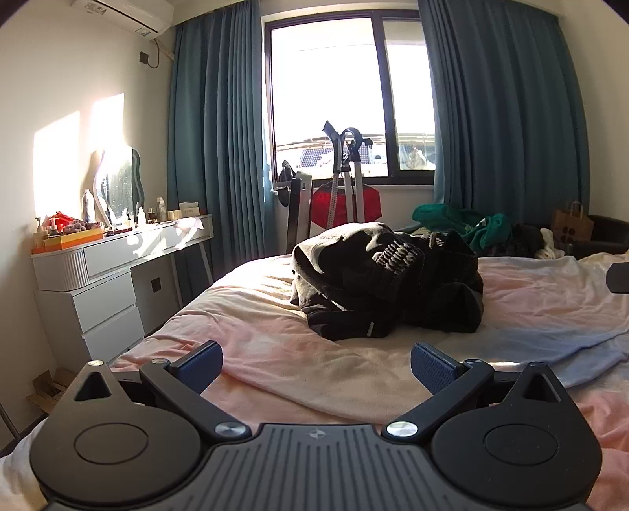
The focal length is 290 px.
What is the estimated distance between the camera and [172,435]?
5.3 cm

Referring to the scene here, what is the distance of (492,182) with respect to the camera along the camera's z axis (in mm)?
1596

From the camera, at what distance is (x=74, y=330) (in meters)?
0.868

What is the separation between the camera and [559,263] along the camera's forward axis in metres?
0.639

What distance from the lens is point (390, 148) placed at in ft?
6.122

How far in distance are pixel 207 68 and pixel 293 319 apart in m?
2.161

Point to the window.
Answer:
(346, 98)

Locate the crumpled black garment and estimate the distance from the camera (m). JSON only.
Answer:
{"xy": [387, 281], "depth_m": 0.412}

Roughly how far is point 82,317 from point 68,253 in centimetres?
25.4

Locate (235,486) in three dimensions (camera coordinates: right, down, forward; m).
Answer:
(-0.015, 0.039, 0.042)

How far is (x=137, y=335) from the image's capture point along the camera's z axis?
117.7cm

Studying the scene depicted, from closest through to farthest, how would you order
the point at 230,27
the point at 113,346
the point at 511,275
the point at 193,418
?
the point at 193,418
the point at 511,275
the point at 113,346
the point at 230,27

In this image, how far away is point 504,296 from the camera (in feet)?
1.834

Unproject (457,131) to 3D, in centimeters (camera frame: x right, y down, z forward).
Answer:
(88.7, -88.8, 153.3)

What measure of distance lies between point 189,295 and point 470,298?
212.2 cm

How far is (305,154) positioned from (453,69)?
1260 mm

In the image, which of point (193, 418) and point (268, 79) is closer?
point (193, 418)

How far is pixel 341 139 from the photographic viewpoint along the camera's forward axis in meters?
1.278

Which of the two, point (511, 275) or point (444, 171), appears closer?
point (511, 275)
